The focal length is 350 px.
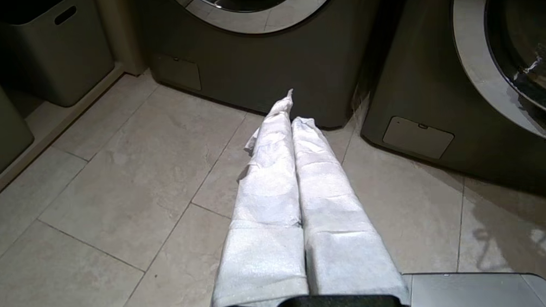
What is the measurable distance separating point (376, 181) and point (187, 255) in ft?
1.796

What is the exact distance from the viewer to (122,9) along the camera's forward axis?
1039 mm

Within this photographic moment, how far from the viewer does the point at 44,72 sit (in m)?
0.952

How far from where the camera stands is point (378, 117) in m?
1.013

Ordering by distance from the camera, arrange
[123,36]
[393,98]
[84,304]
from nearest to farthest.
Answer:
1. [84,304]
2. [393,98]
3. [123,36]

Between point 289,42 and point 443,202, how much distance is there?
595 mm

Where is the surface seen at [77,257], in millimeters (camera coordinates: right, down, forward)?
(-472, 252, 856)

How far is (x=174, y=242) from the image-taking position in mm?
892

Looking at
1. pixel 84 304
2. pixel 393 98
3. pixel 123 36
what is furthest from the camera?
pixel 123 36

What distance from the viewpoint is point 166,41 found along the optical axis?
1.045 metres

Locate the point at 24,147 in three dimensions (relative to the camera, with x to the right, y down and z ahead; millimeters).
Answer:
(-690, -17, 971)

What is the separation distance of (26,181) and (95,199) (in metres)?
0.216

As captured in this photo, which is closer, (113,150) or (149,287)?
(149,287)

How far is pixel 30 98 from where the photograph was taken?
42.79 inches

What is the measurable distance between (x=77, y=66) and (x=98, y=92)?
0.133 metres

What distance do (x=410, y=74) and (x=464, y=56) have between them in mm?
122

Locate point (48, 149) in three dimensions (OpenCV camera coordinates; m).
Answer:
(-0.668, -0.013, 1.044)

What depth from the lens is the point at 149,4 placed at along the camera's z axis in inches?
38.14

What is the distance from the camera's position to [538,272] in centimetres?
88.7

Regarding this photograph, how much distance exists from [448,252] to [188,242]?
0.640m

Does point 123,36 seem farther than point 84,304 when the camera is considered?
Yes

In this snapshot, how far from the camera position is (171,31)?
1.009 m
